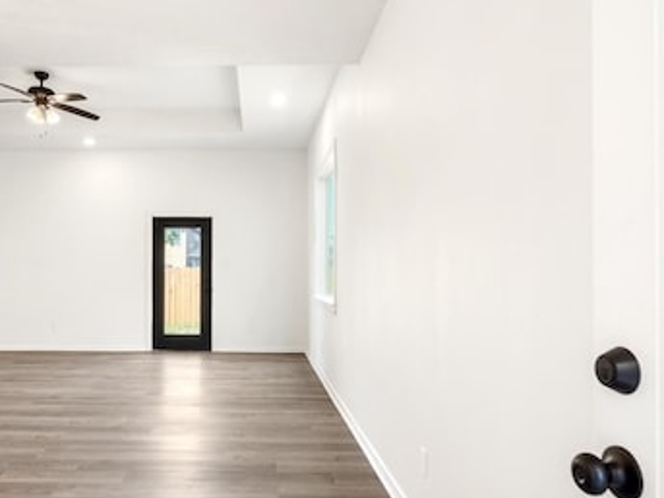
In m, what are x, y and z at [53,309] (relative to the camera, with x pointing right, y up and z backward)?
(-4.17, -0.90, -7.04)

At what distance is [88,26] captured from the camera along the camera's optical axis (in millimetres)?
3082

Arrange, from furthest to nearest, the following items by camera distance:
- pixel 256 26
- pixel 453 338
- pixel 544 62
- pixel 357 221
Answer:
pixel 357 221 > pixel 256 26 > pixel 453 338 > pixel 544 62

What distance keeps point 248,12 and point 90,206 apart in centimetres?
520

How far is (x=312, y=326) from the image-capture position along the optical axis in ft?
22.3

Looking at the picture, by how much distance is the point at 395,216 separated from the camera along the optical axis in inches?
109

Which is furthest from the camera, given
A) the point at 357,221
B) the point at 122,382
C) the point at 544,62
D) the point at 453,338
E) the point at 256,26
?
the point at 122,382

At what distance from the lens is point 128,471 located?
290cm

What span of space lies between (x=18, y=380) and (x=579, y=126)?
584 centimetres

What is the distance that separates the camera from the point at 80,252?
23.4 ft

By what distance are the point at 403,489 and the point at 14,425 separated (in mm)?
3041

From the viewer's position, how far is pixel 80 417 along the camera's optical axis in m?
3.94

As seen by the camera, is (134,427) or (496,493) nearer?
(496,493)

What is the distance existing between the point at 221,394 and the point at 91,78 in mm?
3500

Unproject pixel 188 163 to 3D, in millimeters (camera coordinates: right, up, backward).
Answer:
(-2164, 1258, -7410)

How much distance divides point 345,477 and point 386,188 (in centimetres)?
169

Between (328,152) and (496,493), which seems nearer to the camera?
(496,493)

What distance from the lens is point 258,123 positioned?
241 inches

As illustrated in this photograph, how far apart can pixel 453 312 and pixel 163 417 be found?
301 cm

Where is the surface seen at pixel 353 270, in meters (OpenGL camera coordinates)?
(0.13, -0.17, -3.99)

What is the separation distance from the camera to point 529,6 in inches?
59.7

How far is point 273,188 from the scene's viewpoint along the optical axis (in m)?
7.61

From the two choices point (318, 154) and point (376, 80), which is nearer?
point (376, 80)
